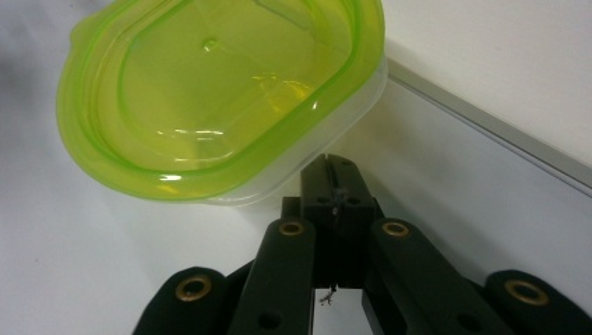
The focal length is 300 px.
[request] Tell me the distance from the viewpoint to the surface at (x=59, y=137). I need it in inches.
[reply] Maybe 7.2 in.
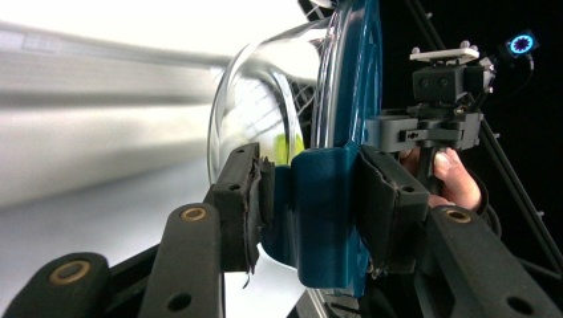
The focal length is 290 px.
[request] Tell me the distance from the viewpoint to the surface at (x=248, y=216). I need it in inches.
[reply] Maybe 3.2 in.
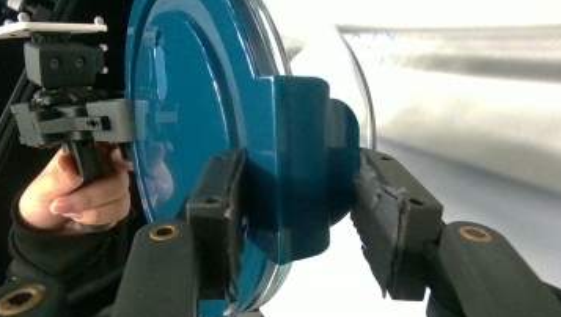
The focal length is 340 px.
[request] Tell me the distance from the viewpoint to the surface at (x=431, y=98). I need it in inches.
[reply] Maybe 13.5 in.
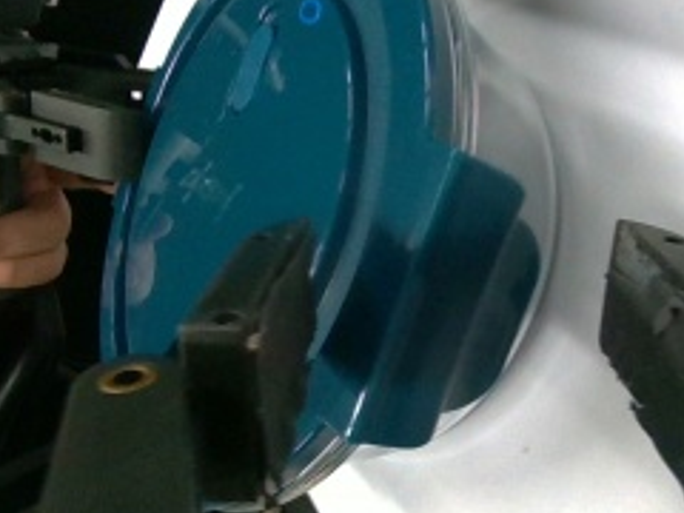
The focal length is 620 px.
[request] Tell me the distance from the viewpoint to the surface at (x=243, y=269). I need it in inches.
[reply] Maybe 3.1 in.
